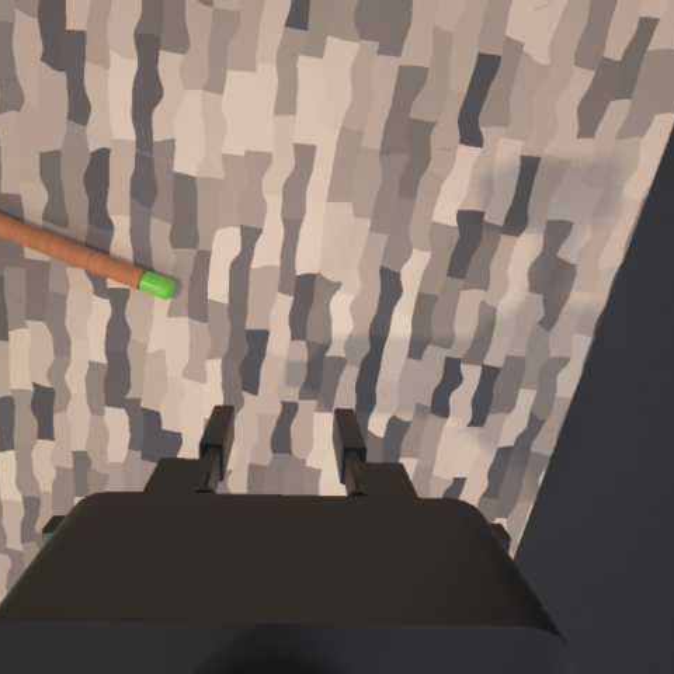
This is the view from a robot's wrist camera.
In the direction the gripper is pointing, how far off is the pen?
=> 4.6 cm
In the direction the gripper is pointing, how far off is the surface at (252,16)?
=> 4.8 cm
In the direction the gripper is pointing, how far off is the surface at (27,311)?
=> 5.8 cm
In the direction the gripper is pointing, how far off is the surface at (291,348)?
=> 5.3 cm
How much should the hand move in the plane at right angles to the fingers to point right at the pen?
=> Left by 11.1 cm / up by 6.7 cm
What direction, left or right, puts the gripper in line with the surface at (252,16)?
=> Left
